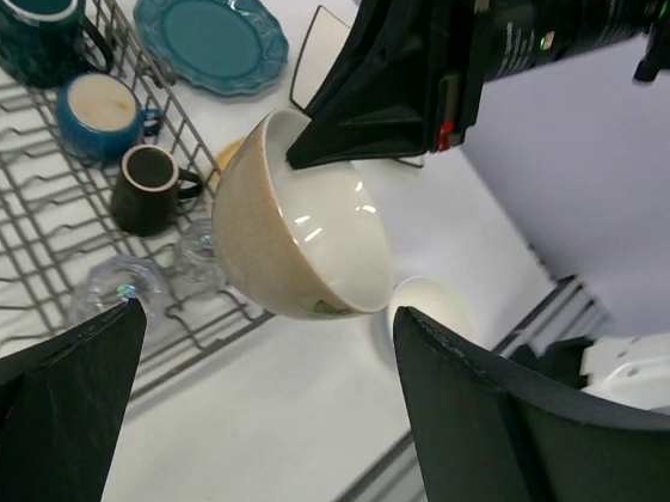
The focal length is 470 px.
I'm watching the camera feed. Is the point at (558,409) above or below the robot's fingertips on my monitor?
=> Below.
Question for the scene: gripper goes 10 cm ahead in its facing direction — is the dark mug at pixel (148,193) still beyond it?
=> Yes.
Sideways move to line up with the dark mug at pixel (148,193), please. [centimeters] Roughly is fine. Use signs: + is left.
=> +12
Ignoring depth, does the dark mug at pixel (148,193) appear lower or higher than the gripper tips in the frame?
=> Higher.
